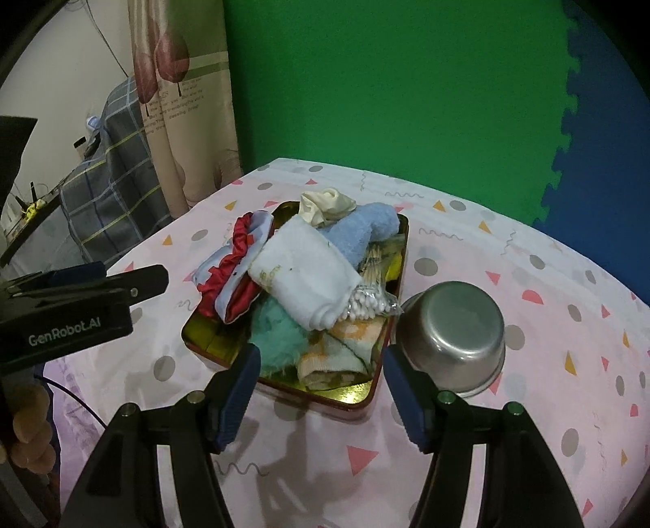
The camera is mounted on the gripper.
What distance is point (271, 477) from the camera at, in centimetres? roughly 15.3 cm
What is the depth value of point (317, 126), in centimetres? roughly 49.9 cm
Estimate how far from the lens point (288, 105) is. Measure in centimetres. roughly 50.3 cm
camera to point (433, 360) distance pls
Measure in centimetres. roughly 18.9 cm
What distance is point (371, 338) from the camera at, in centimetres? roughly 18.5 cm
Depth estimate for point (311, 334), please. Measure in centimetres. roughly 19.5 cm
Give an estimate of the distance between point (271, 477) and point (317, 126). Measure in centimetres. roughly 62.1 cm
